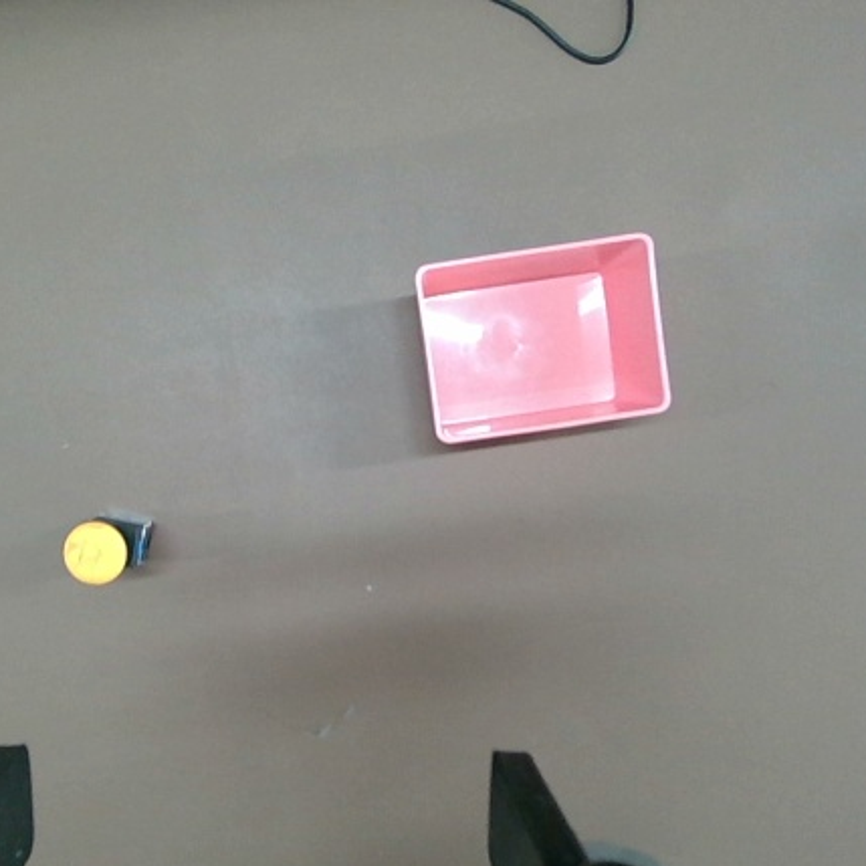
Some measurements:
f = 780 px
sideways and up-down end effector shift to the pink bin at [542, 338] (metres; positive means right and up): 0.168, 0.119
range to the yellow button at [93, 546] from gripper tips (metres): 0.338
